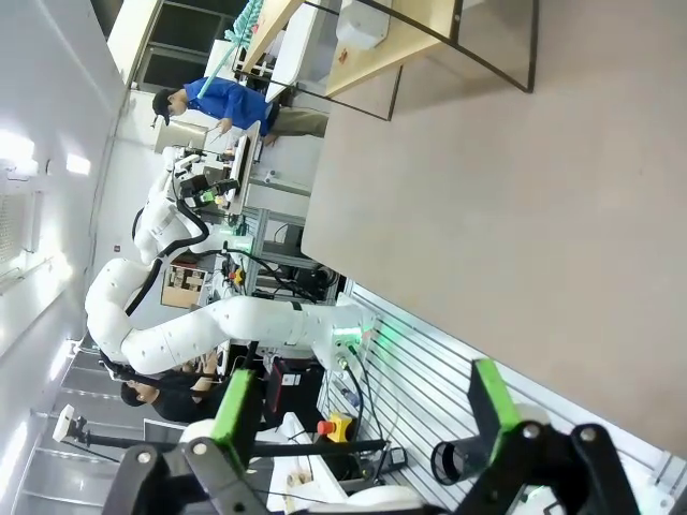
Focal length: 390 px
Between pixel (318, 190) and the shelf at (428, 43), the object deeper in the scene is pixel (318, 190).
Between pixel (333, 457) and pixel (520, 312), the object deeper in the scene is pixel (333, 457).
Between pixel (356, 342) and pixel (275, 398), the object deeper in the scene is pixel (275, 398).
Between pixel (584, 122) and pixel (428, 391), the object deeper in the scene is pixel (428, 391).
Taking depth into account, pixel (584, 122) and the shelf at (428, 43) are 8.7 inches apart.
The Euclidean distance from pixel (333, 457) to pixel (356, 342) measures 13.6 inches.
